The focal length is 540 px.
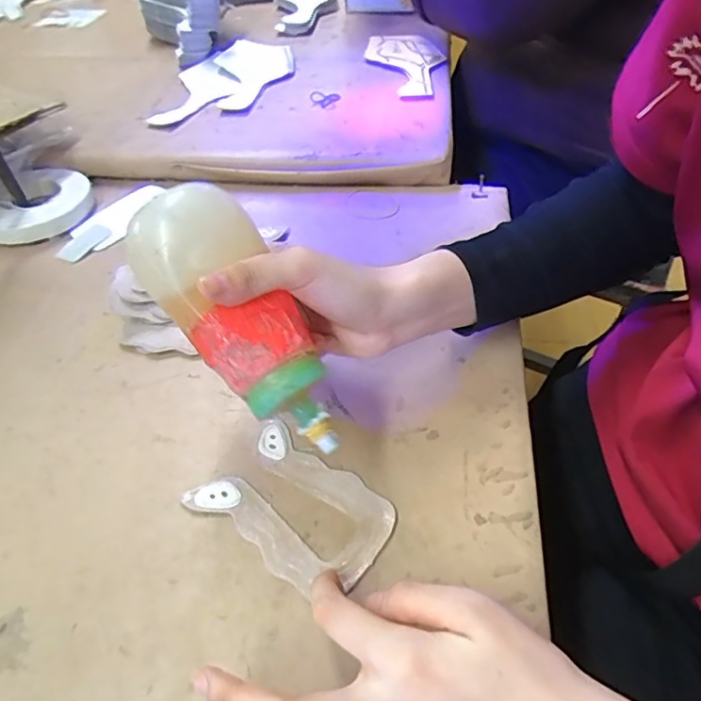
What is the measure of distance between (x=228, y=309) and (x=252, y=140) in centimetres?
34.2

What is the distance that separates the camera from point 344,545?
303 millimetres

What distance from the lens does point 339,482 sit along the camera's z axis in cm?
32.7

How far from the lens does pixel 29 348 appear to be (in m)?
0.422

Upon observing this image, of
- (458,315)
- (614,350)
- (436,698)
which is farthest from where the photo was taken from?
(614,350)

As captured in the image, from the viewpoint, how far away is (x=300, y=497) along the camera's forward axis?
32.3cm

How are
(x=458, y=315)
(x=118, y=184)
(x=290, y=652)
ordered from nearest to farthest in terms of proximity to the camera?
(x=290, y=652), (x=458, y=315), (x=118, y=184)

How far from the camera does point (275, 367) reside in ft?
0.890

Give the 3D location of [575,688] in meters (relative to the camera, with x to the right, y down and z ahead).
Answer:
(0.090, 0.135, 0.216)

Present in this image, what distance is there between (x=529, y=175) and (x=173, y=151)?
40.4cm

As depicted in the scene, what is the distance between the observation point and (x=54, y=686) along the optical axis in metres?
0.267

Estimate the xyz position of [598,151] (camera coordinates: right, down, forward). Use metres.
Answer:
(0.278, -0.223, 0.606)

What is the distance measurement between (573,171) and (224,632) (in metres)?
0.591

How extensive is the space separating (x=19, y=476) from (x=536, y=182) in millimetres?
596

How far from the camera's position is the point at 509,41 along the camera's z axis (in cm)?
55.6

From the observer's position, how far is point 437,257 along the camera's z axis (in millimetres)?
336

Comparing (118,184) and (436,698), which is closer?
(436,698)

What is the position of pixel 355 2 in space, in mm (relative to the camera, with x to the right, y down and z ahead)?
(8, -507, 789)

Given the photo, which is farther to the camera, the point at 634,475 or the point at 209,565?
the point at 634,475

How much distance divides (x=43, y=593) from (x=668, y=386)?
1.285 feet

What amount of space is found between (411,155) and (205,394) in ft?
1.005

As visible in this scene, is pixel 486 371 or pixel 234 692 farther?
pixel 486 371

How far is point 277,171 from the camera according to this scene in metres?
0.536
